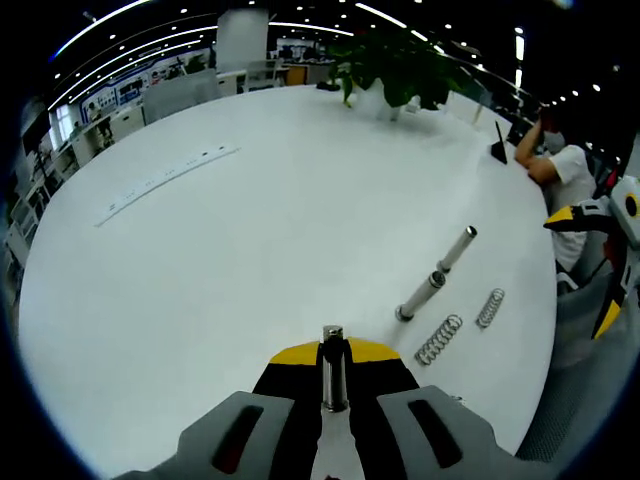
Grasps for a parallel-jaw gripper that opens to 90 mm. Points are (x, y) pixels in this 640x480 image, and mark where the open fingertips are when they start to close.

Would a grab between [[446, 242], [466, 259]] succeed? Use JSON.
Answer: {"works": true}

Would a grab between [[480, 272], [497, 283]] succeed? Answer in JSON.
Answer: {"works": false, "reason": "misses"}

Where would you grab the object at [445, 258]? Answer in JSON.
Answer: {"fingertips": [[455, 239], [458, 263]]}

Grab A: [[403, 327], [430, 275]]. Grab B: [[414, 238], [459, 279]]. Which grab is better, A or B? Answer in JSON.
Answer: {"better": "A", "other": "misses"}

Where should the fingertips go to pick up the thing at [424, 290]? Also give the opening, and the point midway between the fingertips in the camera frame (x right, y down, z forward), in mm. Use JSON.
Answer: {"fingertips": [[401, 284], [435, 314]], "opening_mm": 35, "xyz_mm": [68, 42, 146]}

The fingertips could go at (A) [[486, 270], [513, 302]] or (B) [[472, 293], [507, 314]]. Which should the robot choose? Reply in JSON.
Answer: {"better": "B", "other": "misses"}

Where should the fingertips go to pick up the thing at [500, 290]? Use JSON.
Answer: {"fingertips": [[474, 290], [506, 318]]}

